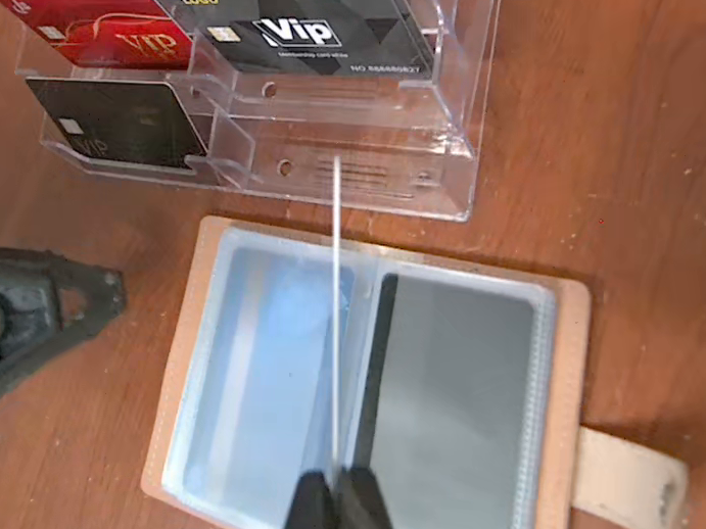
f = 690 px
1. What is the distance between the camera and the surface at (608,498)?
22.6 centimeters
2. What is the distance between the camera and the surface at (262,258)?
27.7 centimeters
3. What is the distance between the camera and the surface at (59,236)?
34.3 centimeters
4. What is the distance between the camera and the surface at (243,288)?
27.8 centimeters
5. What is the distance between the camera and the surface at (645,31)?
23.5 centimeters
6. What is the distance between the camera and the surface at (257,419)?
26.8 centimeters
